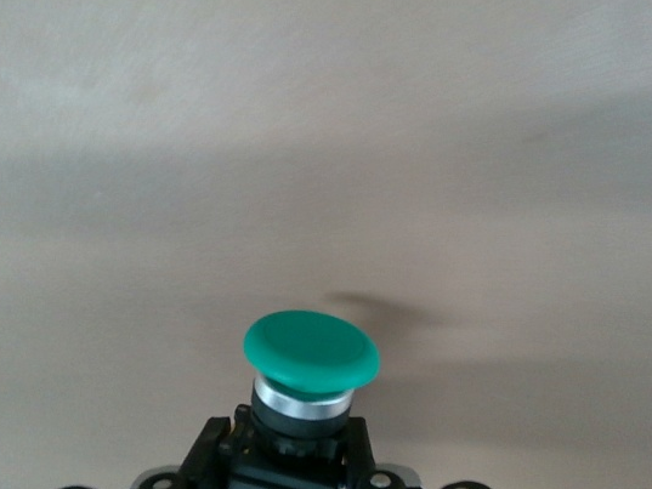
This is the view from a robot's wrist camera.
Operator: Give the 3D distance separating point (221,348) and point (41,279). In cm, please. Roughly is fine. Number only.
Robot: 8
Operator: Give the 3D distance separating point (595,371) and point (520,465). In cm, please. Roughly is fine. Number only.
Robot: 5
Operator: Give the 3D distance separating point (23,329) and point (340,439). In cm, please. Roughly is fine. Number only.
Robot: 14
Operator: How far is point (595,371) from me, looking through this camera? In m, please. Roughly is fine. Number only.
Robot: 0.16
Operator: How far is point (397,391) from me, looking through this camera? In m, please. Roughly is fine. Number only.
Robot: 0.17
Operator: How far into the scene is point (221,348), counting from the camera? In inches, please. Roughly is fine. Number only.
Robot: 7
